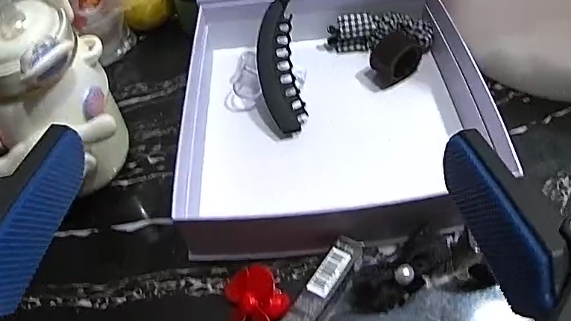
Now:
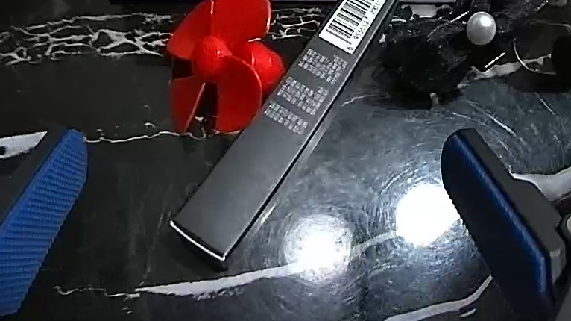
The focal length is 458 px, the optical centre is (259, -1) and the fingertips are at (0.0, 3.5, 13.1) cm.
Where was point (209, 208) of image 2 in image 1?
out of view
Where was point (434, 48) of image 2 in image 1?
[376, 287]
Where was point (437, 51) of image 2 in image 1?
[379, 288]
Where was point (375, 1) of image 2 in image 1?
[341, 263]
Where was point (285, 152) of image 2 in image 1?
out of view
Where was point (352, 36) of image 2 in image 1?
[326, 287]
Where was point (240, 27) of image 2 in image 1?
[262, 289]
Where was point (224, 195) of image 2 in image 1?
out of view
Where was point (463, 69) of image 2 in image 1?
[396, 295]
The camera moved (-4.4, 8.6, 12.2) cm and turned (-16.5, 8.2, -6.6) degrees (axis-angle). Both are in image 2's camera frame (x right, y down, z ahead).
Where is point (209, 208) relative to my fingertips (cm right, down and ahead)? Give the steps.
Match in image 1: out of view, so can't triangulate
Depth ≈ 11.4 cm
Right of the camera ≈ -1.4 cm
Down from the camera ≈ 5.6 cm
From the fingertips = (right, down, depth) - fingertips = (-1.4, 5.6, 11.4) - (0.0, 3.5, 13.1) = (-1.4, 2.1, -1.7) cm
If I closed now, would that point be between the fingertips? maybe
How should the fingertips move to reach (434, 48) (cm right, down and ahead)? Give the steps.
Match in image 1: (376, 287)
Lens distortion: large, but it has little effect on this depth
With the camera's turn undone = (376, 287) rotated by (16.5, -8.2, 6.6) degrees = (276, 130)
Disparity in x = 276 - 434 = -158 px
Pixels from centre = 276 - 259 = 17 px
Depth = (focal length · move right - pixels from centre · move ahead) / disparity = (458 · (-4.4) - 17 · 12.2) / (-158) = (-2015.2 - 207.4) / (-158) = -2222.6 / (-158) = 14.1 cm
Right of the camera ≈ 5.7 cm
Down from the camera ≈ 1.6 cm
From the fingertips = (right, down, depth) - fingertips = (5.7, 1.6, 14.1) - (0.0, 3.5, 13.1) = (5.7, -1.9, 1.0) cm
If I closed now, would that point be between the fingertips? no
